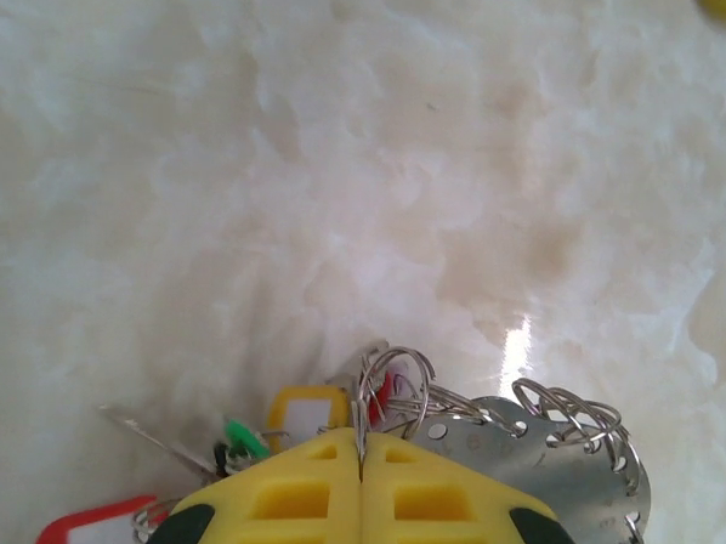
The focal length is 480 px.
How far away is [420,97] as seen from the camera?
20.3cm

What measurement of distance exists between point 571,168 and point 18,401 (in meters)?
0.225

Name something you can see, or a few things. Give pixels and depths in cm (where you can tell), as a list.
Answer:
- keyring (549, 454)
- worktop (342, 169): 18.9 cm

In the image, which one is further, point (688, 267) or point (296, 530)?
point (688, 267)

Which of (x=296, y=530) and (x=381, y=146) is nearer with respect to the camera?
(x=296, y=530)

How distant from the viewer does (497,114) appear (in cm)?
20.8

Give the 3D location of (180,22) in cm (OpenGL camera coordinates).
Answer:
(-7.4, 10.1, -19.3)

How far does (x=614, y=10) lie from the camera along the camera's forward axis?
23.6 cm

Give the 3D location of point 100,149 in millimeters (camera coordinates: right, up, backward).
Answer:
(-97, 45, -174)

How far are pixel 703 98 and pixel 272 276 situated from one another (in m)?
0.222

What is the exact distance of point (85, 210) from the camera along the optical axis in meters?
0.168

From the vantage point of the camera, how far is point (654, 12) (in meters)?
0.240

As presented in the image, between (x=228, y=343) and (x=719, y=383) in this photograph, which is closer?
(x=228, y=343)

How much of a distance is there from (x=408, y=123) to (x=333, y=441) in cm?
14.9

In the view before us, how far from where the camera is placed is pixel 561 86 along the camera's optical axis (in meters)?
0.218

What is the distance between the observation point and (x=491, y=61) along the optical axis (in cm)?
21.5

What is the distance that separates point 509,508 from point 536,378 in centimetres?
12.6

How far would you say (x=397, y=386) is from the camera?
16.6 centimetres
